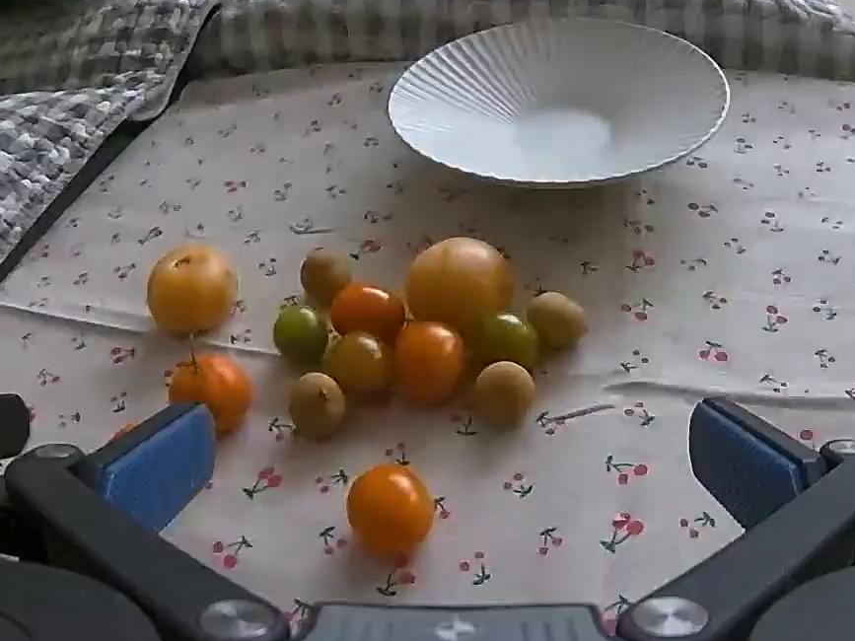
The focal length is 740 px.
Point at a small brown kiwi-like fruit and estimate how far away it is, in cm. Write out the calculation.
Location: (504, 390)
Opposite edges: (487, 423), (519, 364)
Size in the image = √((519 - 487)² + (423 - 364)²) = 67 px
Real size ≈ 2.9 cm
Distance = focal length · real size / size in the image = 740 · 2.9 / 67 = 32.0 cm
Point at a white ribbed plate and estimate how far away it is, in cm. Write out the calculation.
Location: (542, 100)
Opposite edges: (389, 102), (728, 102)
Size in the image = 728 - 389 = 339 px
Real size ≈ 21.2 cm
Distance = focal length · real size / size in the image = 740 · 21.2 / 339 = 46.3 cm
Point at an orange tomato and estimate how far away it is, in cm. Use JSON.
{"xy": [389, 501], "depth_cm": 26.1}
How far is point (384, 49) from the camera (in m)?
0.594
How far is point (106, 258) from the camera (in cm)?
44.3
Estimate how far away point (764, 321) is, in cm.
34.2
